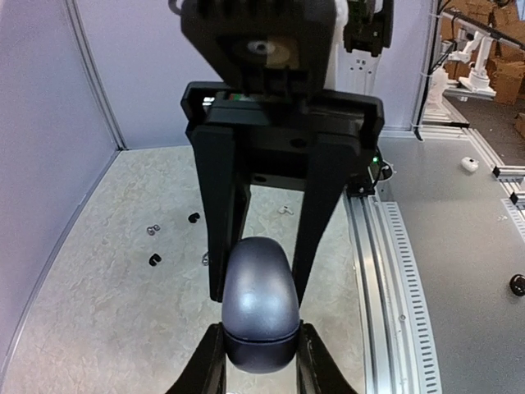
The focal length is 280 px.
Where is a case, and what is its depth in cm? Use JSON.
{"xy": [261, 308], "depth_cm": 8.3}
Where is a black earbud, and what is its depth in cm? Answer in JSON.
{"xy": [153, 259], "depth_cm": 54.3}
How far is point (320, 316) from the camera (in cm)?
43.3
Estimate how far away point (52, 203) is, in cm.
60.7
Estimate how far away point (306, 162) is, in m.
0.156
